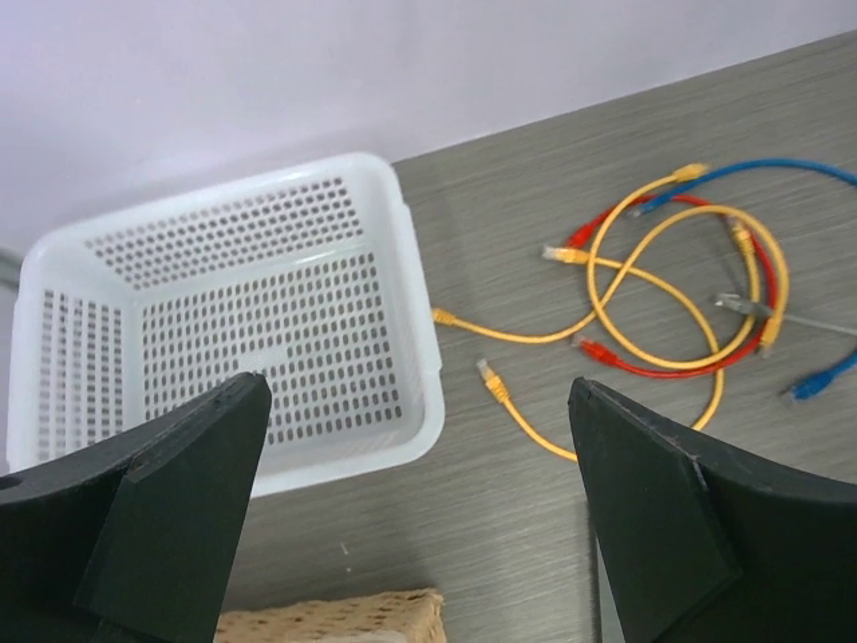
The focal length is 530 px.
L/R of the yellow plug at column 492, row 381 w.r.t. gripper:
right
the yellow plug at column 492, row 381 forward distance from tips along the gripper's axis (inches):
7.3
